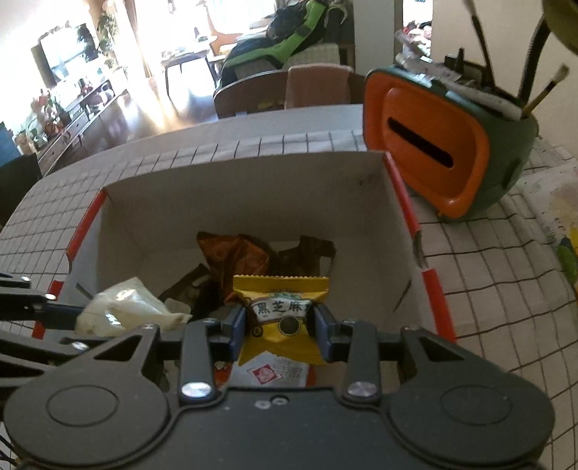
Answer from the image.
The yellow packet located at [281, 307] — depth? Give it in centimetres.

About 13 cm

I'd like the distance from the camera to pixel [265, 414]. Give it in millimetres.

About 48 mm

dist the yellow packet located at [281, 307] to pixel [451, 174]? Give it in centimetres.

About 23 cm

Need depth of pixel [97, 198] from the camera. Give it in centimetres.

About 23 cm

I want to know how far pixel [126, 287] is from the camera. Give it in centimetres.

About 16 cm

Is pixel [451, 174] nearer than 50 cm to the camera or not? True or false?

True

